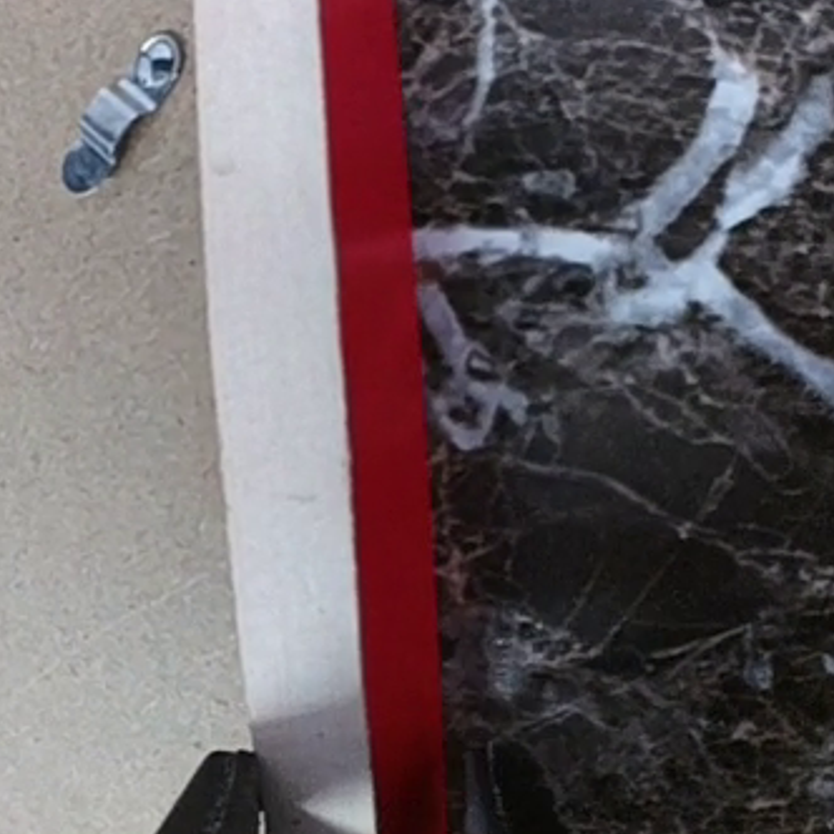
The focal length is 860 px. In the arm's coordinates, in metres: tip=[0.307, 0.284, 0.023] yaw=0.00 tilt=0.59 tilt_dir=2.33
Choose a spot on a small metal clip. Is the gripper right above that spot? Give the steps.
Small metal clip: at (134, 96)
Going straight down, the gripper lands at: (362, 787)
Gap right in the picture ≈ -0.036 m
Gap up in the picture ≈ 0.086 m
Picture right, in the arm's axes = (cos(yaw), sin(yaw)) = (cos(0.00), sin(0.00)) = (1.000, 0.000)
Picture up, in the arm's axes = (-sin(yaw), cos(yaw)) = (0.000, 1.000)
Move = gap right × picture right + gap up × picture up = -0.036 × (1.000, 0.000) + 0.086 × (0.000, 1.000) = (-0.036, 0.086) m
Target = tip + move = (0.307, 0.284) + (-0.036, 0.086) = (0.271, 0.370) m
Length of the move = √((-0.036)² + 0.086²) = 0.093 m
Lined up (within 0.02 m)? 0.093 ≥ 0.02, so no
